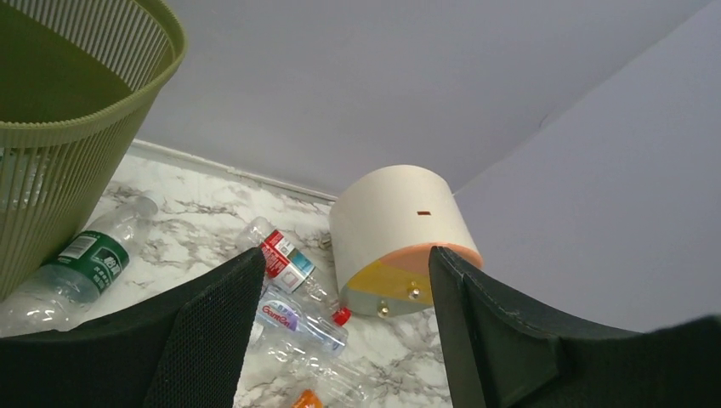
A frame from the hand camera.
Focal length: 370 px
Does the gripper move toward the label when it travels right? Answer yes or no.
no
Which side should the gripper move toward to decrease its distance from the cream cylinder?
right
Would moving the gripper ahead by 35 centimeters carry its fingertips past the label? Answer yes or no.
yes
